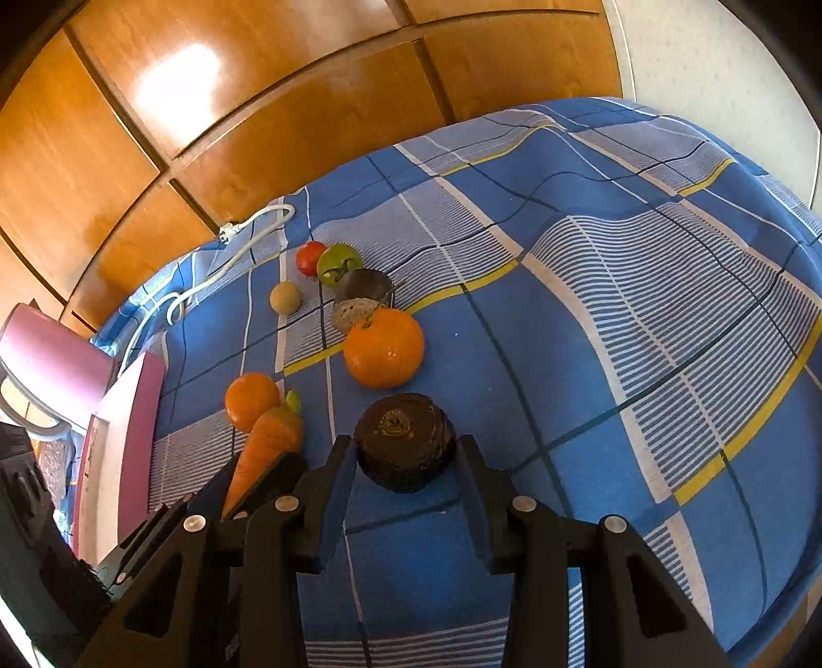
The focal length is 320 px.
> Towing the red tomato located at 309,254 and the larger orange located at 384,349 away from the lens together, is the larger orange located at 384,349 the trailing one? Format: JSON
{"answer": "yes"}
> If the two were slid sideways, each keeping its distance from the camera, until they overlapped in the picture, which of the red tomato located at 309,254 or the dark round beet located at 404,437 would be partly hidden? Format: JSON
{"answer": "the red tomato"}
